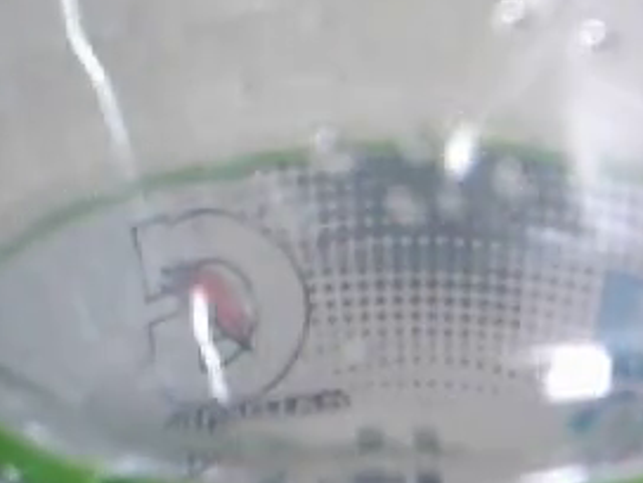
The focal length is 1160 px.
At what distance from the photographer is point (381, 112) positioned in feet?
0.76

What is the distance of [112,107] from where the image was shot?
0.23 m

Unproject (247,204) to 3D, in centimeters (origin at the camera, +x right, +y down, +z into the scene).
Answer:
(-1.4, -0.7, 22.4)

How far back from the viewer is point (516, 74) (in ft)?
0.77

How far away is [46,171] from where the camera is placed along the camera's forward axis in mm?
233

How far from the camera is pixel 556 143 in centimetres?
23.1

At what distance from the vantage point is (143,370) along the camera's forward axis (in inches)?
8.71

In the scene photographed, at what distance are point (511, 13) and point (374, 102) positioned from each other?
0.03 metres

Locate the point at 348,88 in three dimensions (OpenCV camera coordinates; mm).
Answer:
(5, -30, 232)

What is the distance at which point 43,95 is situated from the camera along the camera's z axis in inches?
9.21

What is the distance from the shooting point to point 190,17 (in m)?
0.23

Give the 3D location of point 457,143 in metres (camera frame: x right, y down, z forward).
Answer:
(0.027, -0.019, 0.231)

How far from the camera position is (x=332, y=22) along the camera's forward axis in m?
0.23
